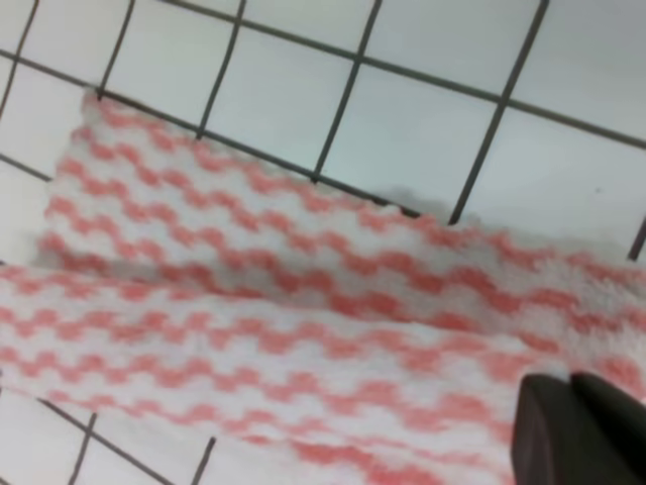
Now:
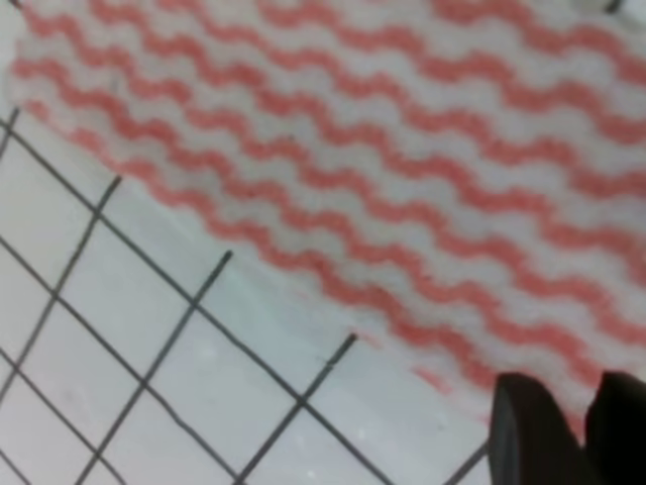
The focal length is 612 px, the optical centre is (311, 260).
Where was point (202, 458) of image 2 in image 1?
out of view
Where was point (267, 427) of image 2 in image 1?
out of view
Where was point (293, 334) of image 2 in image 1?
out of view
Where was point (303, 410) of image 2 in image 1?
out of view
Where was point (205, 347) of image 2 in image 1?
out of view
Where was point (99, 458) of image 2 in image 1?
out of view
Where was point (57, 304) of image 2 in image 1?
out of view
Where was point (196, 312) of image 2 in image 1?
out of view
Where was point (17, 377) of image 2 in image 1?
out of view
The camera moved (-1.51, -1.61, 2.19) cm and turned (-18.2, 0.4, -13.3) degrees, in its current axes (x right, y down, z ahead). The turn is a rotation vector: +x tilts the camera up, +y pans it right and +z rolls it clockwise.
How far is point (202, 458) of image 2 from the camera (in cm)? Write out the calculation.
In image 1: out of view, so can't triangulate
Depth by eye ≈ 23.4 cm
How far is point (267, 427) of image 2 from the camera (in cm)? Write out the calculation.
In image 1: out of view, so can't triangulate
Depth by eye ≈ 22.5 cm
